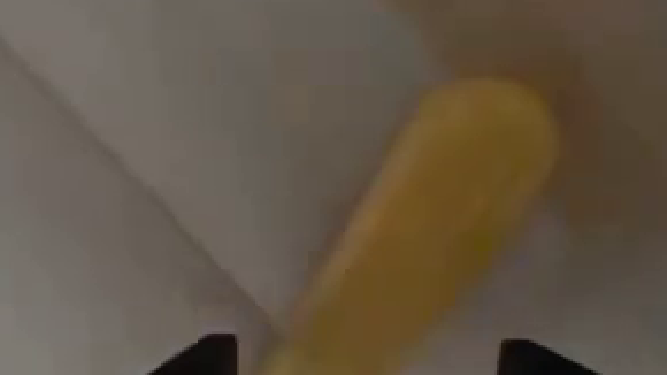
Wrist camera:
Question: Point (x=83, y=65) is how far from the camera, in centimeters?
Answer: Around 10.9 centimeters.

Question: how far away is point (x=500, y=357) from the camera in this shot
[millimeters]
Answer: Around 117 millimeters.

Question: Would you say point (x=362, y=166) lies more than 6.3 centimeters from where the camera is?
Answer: Yes.

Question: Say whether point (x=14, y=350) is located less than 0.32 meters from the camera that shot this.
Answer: Yes.

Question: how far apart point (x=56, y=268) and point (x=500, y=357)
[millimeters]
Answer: Around 75 millimeters.

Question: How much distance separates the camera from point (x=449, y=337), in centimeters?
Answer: Around 12.0 centimeters.

